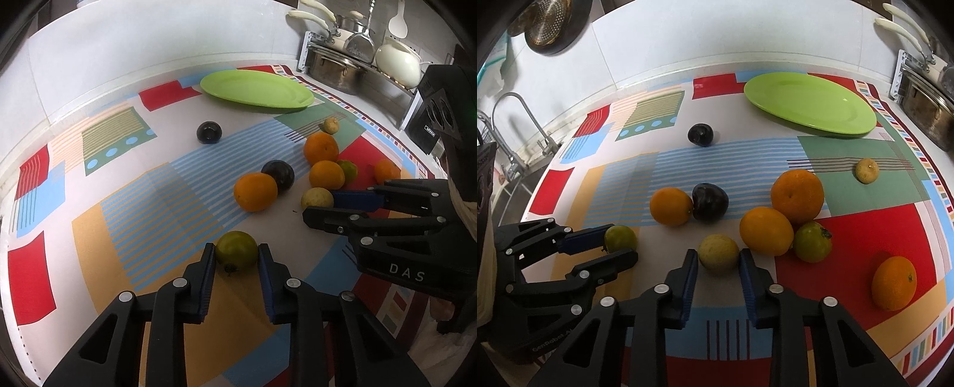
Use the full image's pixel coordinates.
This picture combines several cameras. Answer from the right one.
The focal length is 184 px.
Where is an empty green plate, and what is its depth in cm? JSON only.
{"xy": [809, 103], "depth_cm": 23.0}
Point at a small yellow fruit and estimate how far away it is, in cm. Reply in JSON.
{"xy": [866, 170], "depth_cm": 13.0}
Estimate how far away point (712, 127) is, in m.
0.223
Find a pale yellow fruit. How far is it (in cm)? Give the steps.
Pixel: (718, 253)
Edges: (704, 238), (734, 269)
Span in the image = √((734 - 704)² + (269 - 238)²) = 43 px
Actual span ≈ 2.7 cm
Depth = focal length × actual span / span in the image = 184 × 2.7 / 43 = 11.6 cm
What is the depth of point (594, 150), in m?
0.256
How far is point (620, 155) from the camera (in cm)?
22.6
